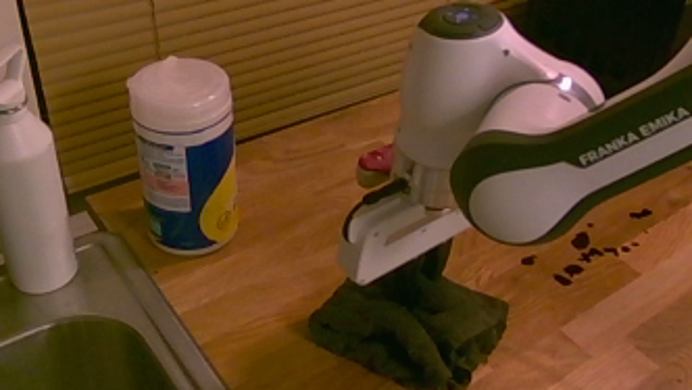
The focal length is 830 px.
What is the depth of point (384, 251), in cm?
77.1
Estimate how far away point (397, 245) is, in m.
0.78
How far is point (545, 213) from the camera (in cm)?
61.2
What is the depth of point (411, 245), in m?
0.80
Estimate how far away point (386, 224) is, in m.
0.75
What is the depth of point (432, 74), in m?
0.68
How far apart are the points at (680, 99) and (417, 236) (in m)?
0.32
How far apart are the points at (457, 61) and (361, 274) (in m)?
0.23
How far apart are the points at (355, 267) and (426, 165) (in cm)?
12.1
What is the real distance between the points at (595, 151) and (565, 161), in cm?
2.3
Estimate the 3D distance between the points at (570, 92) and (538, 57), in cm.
4.1
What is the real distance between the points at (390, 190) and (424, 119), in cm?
8.1
